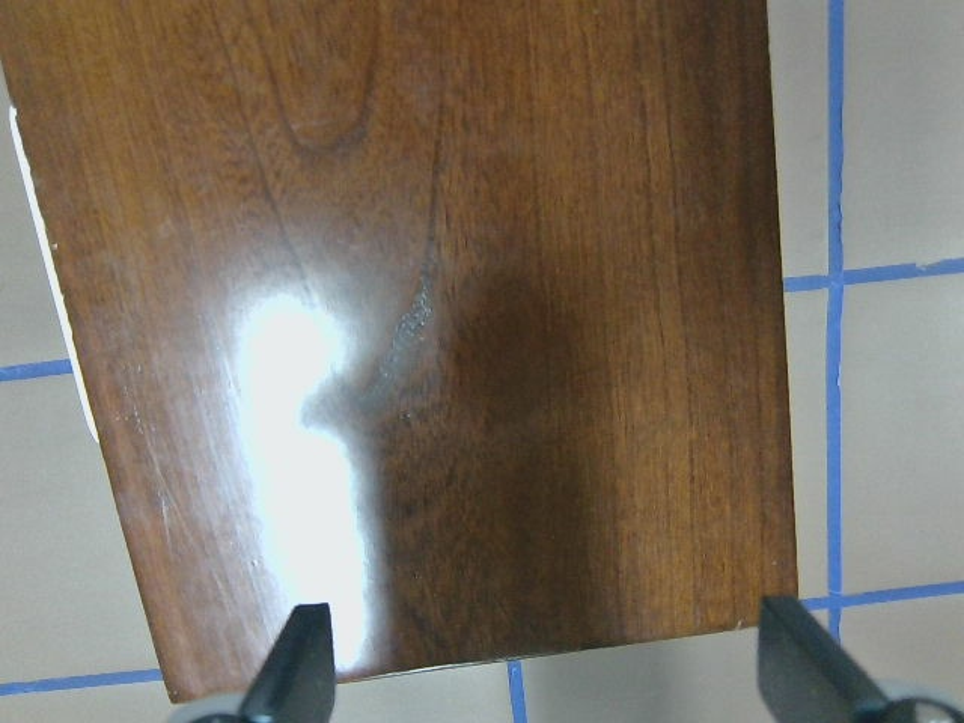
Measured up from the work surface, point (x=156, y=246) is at 0.0 cm.
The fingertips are 10.8 cm off the work surface.
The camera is 25.3 cm above the work surface.
